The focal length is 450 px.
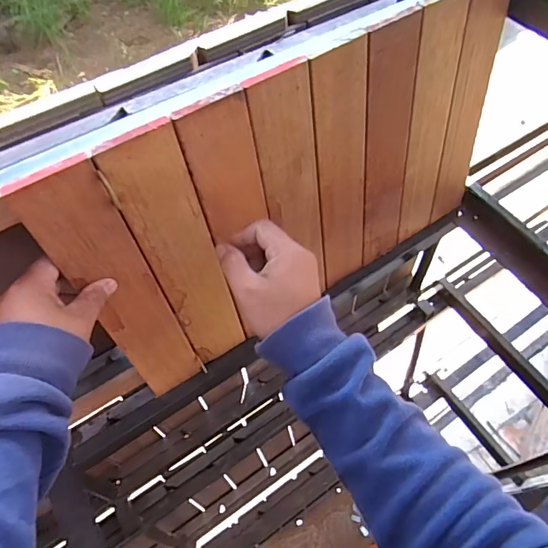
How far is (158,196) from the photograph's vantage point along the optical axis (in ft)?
1.283

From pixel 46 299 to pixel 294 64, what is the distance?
0.926ft

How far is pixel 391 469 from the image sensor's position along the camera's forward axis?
33.6cm

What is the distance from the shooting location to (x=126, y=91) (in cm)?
39.5

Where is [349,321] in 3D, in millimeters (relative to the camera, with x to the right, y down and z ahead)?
(143, 90, 847)

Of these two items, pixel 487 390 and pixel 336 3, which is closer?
pixel 336 3

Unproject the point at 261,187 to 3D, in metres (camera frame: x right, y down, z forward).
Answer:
(-0.012, -0.087, 0.451)

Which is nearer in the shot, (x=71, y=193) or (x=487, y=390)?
(x=71, y=193)

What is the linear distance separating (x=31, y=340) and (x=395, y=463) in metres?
0.285

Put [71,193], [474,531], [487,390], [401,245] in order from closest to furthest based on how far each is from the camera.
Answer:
[474,531] → [71,193] → [401,245] → [487,390]

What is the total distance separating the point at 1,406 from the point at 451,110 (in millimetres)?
550

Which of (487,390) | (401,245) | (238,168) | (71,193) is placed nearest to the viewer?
(71,193)

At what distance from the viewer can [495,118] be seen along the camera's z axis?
988 millimetres

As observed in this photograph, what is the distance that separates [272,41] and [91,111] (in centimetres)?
18.3

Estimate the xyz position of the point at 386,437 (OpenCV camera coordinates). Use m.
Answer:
(0.084, 0.123, 0.339)

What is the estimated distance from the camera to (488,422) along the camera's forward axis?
1.348m

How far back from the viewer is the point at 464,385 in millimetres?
1467

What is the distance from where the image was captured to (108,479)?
2.301ft

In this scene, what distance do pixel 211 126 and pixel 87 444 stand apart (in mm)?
408

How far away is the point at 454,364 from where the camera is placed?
1156 millimetres

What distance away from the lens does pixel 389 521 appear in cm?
33.8

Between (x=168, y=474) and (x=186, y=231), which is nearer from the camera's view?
(x=186, y=231)

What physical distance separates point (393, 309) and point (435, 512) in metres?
0.579
